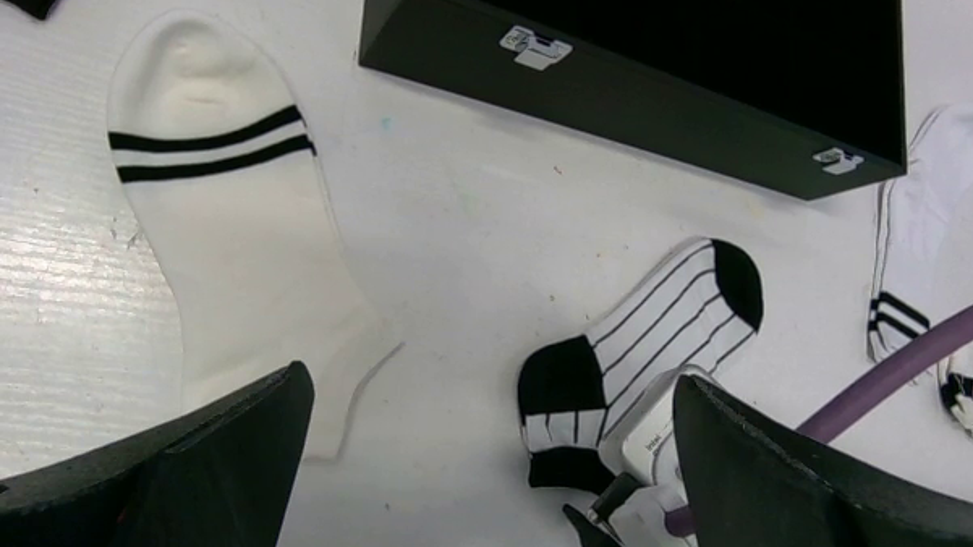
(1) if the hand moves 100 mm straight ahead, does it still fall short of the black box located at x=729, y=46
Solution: yes
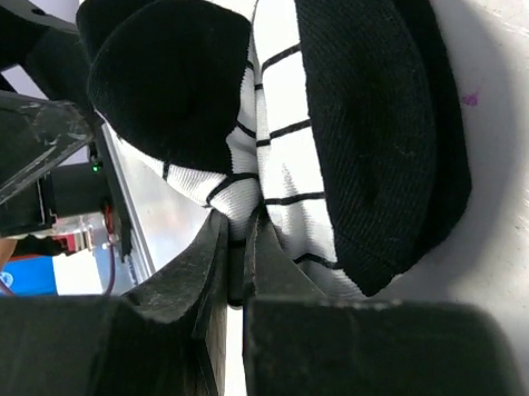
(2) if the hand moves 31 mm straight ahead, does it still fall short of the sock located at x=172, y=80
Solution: no
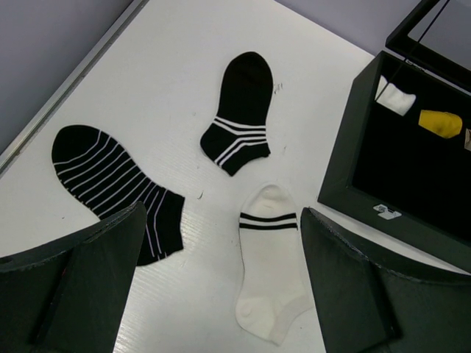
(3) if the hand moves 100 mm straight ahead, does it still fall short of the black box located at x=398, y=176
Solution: yes
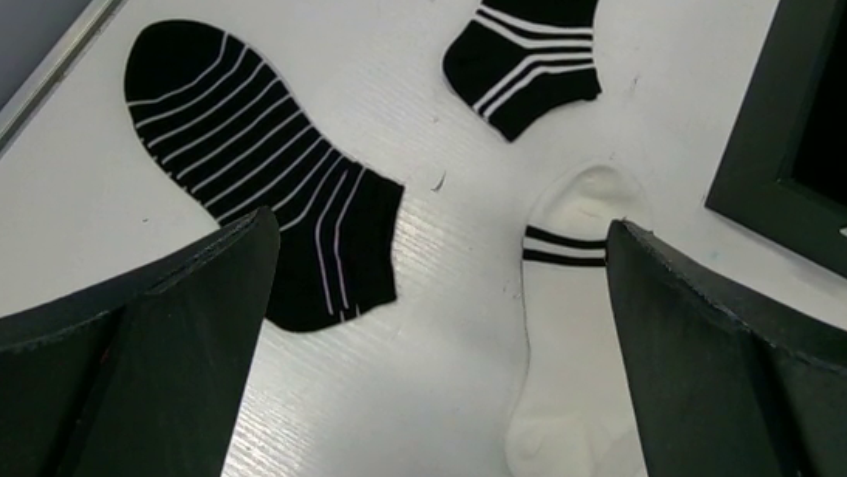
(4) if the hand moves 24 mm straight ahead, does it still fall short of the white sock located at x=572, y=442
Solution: no
